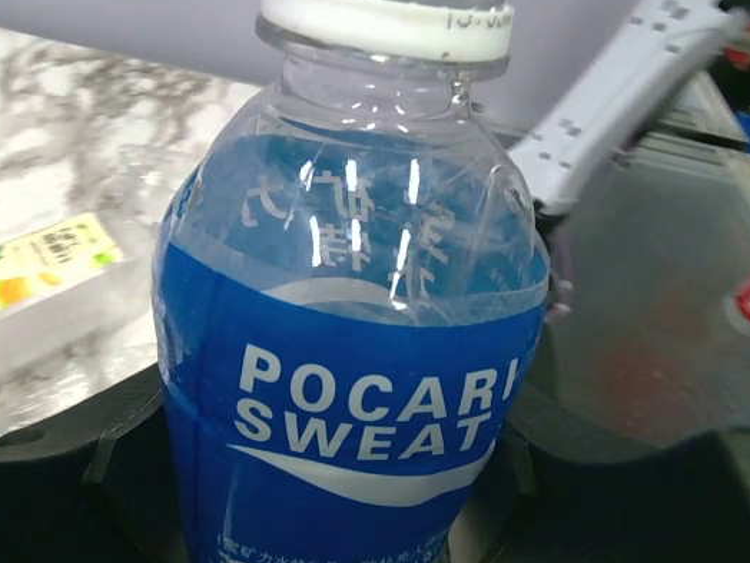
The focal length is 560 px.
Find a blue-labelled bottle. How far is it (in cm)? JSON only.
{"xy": [349, 270], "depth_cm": 6.4}
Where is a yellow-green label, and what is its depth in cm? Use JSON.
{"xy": [35, 264], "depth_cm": 41.1}
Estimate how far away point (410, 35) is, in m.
0.06
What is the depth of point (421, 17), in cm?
6.3
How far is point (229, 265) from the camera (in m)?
0.07
